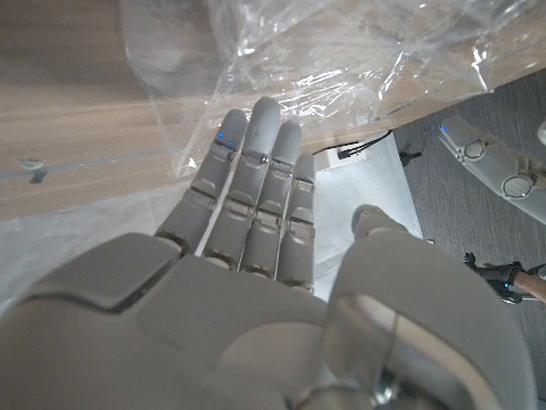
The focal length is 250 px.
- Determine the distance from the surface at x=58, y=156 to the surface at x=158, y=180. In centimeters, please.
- About 22.5 cm
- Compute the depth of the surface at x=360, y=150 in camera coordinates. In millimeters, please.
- About 654 mm
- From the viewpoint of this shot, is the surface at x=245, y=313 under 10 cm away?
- Yes
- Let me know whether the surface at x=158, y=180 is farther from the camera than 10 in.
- Yes
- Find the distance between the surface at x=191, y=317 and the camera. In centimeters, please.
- About 6.0 cm
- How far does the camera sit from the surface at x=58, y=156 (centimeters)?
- About 20.3 cm
